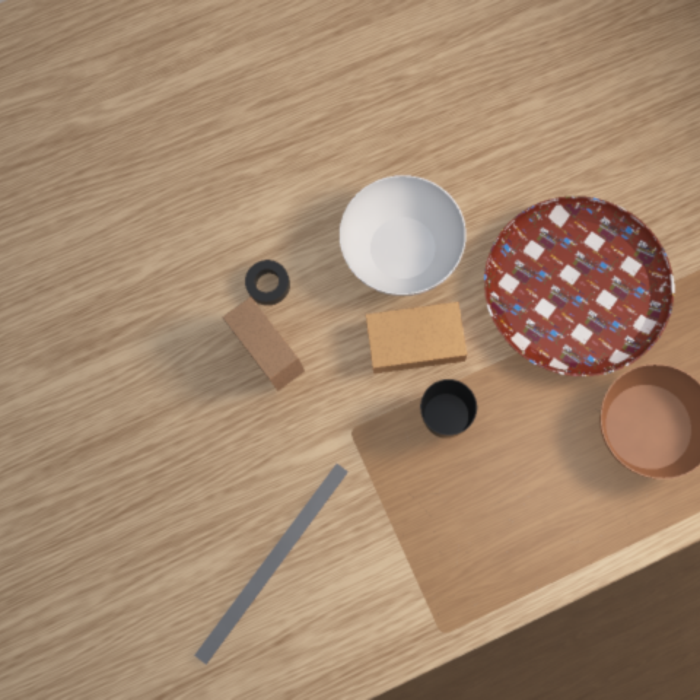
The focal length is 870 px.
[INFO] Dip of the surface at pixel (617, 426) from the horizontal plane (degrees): 0
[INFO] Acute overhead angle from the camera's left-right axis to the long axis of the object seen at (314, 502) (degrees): 53
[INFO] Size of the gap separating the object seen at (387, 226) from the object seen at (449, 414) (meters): 0.118
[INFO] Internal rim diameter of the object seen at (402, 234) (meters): 0.159
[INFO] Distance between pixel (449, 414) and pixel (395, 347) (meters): 0.110
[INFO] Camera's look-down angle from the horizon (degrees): 76
